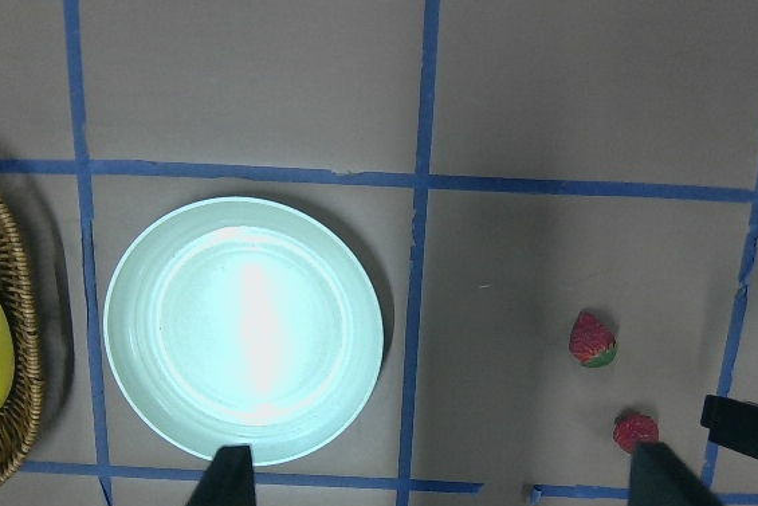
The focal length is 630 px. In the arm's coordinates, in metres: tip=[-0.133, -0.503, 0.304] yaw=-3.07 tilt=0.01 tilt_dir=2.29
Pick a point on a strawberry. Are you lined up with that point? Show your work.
Strawberry: at (592, 341)
Spot straight below the gripper: (417, 272)
Error right in the image ~ 0.122 m
Error up in the image ~ -0.048 m
Image right, in the arm's axes = (cos(yaw), sin(yaw)) = (cos(-3.07), sin(-3.07)) = (-0.997, -0.072)
Image up, in the arm's axes = (-sin(yaw), cos(yaw)) = (0.072, -0.997)
Move = error right * image right + error up * image up = 0.122 * (-0.997, -0.072) + (-0.048) * (0.072, -0.997) = (-0.125, 0.039) m
New position = tip + move = (-0.133, -0.503) + (-0.125, 0.039) = (-0.258, -0.464) m
Length of the move = sqrt((-0.125)**2 + 0.039**2) = 0.131 m
Lined up (within 0.02 m)? 0.131 >= 0.02, so no
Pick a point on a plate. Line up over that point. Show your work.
Plate: at (243, 317)
Spot straight below the gripper: (417, 272)
Error right in the image ~ -0.129 m
Error up in the image ~ -0.032 m
Image right, in the arm's axes = (cos(yaw), sin(yaw)) = (cos(-3.07), sin(-3.07)) = (-0.997, -0.072)
Image up, in the arm's axes = (-sin(yaw), cos(yaw)) = (0.072, -0.997)
Move = error right * image right + error up * image up = -0.129 * (-0.997, -0.072) + (-0.032) * (0.072, -0.997) = (0.126, 0.041) m
New position = tip + move = (-0.133, -0.503) + (0.126, 0.041) = (-0.007, -0.462) m
Length of the move = sqrt(0.126**2 + 0.041**2) = 0.133 m
Lined up already (within 0.02 m)? 0.133 >= 0.02, so no
